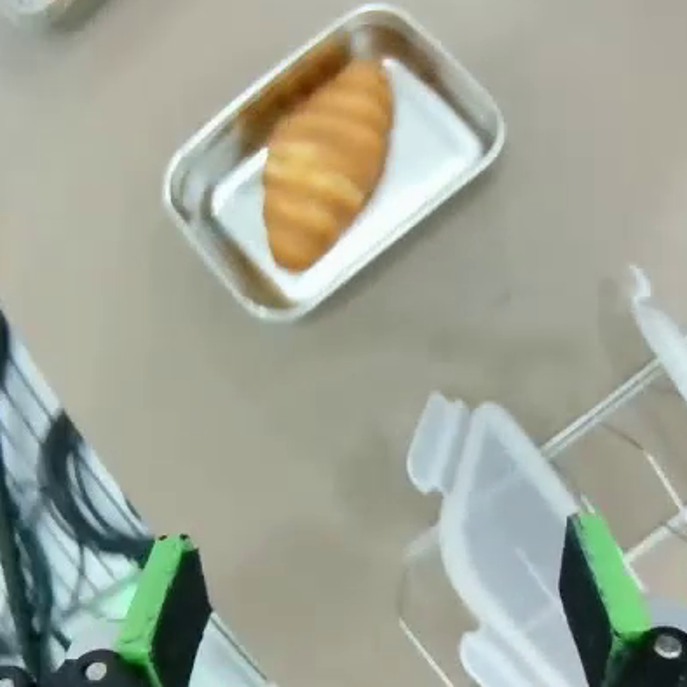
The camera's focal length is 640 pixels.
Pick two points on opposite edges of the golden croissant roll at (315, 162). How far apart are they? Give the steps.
True size ≈ 6.9 cm
Edge pixels: (268, 154), (380, 173)
Size in pixels = √((380 − 268)² + (173 − 154)²) = 114 px
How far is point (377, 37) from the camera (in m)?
0.351
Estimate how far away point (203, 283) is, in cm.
41.2
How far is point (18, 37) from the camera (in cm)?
42.1
